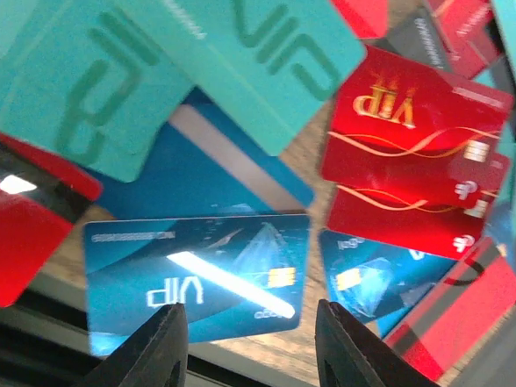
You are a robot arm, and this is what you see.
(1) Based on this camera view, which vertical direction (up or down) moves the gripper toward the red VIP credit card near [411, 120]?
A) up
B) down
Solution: A) up
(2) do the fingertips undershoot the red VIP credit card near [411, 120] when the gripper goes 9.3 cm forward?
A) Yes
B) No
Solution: B) No
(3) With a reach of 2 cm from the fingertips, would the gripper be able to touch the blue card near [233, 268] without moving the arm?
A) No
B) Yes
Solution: A) No
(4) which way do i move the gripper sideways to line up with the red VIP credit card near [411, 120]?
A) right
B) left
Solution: A) right
